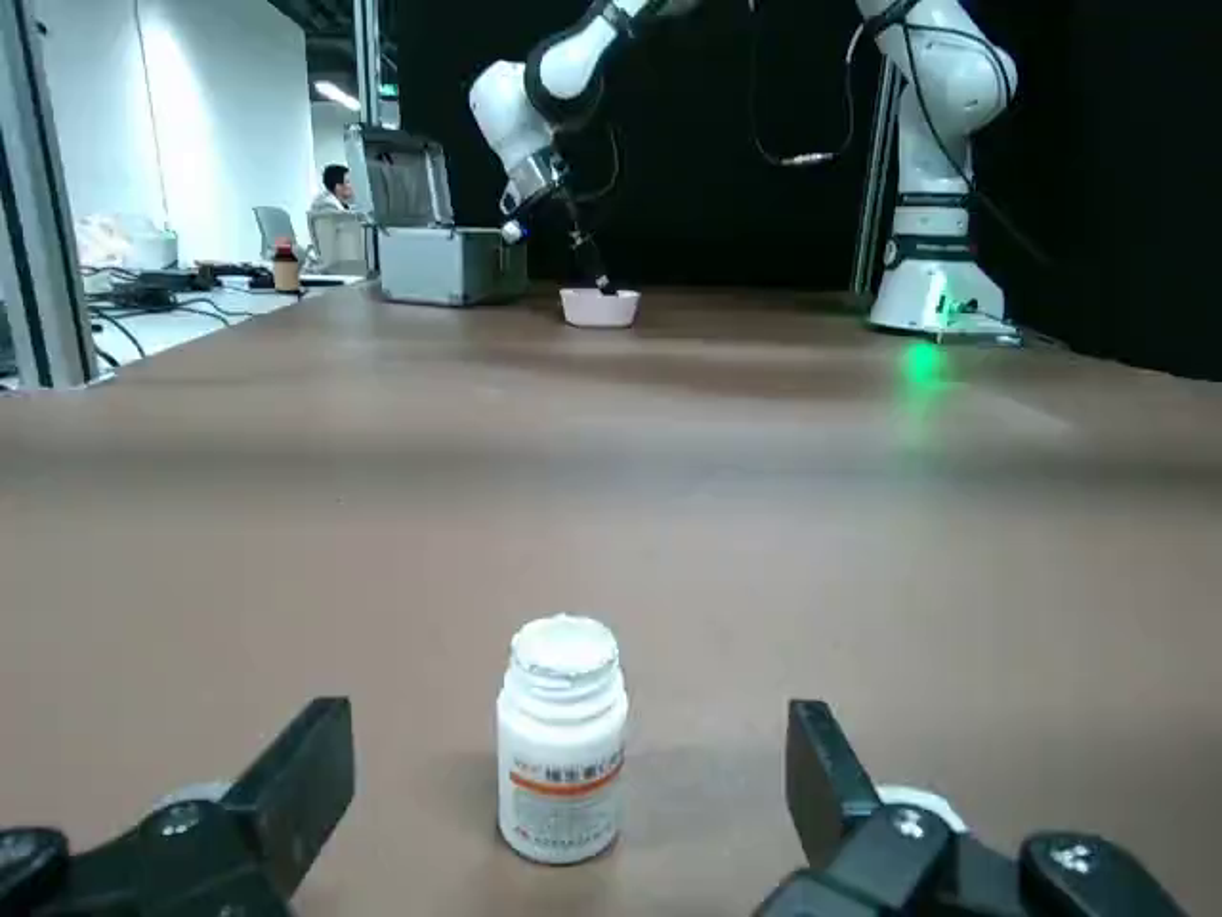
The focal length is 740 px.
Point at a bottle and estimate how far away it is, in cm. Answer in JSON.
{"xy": [562, 705], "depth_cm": 17.7}
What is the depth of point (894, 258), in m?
1.148
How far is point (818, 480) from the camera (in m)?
0.478
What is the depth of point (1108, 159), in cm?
98.4
